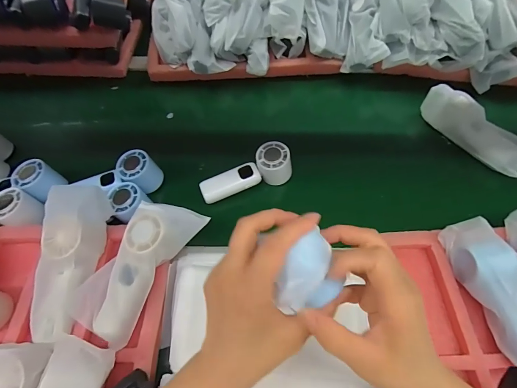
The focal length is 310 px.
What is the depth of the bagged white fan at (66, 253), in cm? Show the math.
Edges: (73, 185), (51, 341)
Physical span ~ 20.5 cm
Span in pixels = sqrt((73 - 51)**2 + (341 - 185)**2) = 158 px
Distance from the camera = focal length * physical span / span in pixels = 310 * 20.5 / 158 = 40.2 cm
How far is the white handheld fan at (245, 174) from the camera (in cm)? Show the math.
Edges: (198, 185), (291, 159)
Physical span ~ 15.7 cm
Span in pixels = sqrt((291 - 198)**2 + (185 - 159)**2) = 97 px
Distance from the camera = focal length * physical span / span in pixels = 310 * 15.7 / 97 = 50.2 cm
